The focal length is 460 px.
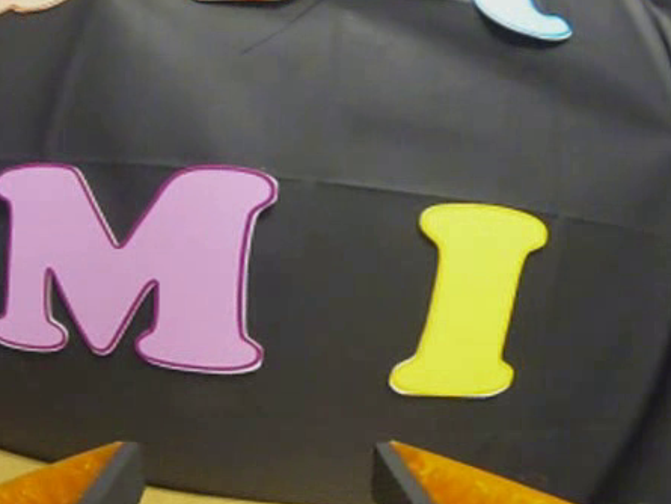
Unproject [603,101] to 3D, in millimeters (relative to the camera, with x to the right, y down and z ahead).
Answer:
(453, -288, 591)

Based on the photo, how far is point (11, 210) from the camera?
0.506 m

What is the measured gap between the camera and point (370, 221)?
1.848 ft

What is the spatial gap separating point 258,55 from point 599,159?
20.51 inches

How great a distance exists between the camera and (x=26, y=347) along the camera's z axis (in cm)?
52.6

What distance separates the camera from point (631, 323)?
0.603 metres

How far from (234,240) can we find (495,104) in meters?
0.415

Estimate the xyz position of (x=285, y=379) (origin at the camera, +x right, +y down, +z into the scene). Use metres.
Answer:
(-0.061, 0.185, 0.565)

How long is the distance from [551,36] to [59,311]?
0.889 m

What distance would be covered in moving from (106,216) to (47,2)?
0.443 metres

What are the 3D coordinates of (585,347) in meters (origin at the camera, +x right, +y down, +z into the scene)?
(0.390, 0.148, 0.597)

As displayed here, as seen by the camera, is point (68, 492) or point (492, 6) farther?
point (492, 6)

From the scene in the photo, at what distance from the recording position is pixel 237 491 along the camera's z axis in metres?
0.583

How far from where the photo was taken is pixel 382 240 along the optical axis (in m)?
0.566

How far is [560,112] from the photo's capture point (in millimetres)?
584

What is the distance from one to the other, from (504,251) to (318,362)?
0.971ft

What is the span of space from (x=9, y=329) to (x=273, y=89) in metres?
0.527

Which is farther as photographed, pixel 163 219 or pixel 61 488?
pixel 163 219

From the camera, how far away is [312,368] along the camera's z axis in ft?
1.860

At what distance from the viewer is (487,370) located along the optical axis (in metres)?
0.587

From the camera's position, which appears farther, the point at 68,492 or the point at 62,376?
the point at 62,376
